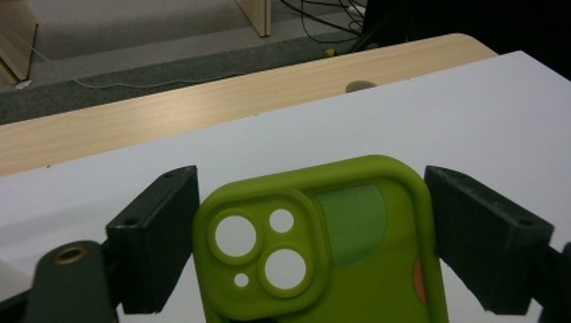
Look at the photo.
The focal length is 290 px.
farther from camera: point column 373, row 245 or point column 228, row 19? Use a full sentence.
For point column 373, row 245 versus point column 228, row 19, the deeper object is point column 228, row 19.
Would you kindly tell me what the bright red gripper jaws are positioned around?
The jaws are dark, not red; they're around a green phone case.
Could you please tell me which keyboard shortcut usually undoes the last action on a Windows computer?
Ctrl+Z.
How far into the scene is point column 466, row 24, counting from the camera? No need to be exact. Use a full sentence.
Point column 466, row 24 is at a depth of 1037 millimeters.
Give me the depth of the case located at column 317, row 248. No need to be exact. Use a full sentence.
Seen from the camera, the case located at column 317, row 248 lies at a depth of 83 millimeters.
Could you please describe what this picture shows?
A green phone case with round camera cutouts sits between the dark jaws of a gripper, above a white surface on a wooden table.
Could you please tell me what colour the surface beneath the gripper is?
White, on a light wooden table.
